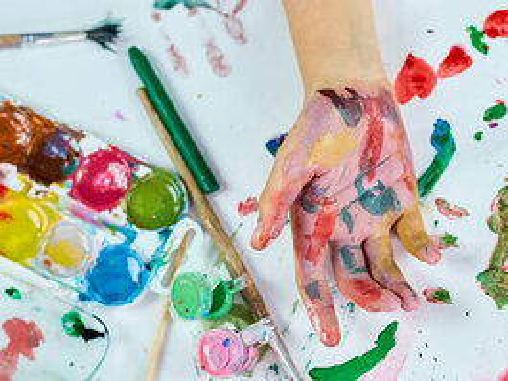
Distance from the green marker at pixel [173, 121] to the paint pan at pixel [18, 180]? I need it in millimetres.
96 millimetres
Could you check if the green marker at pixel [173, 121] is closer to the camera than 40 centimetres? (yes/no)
no
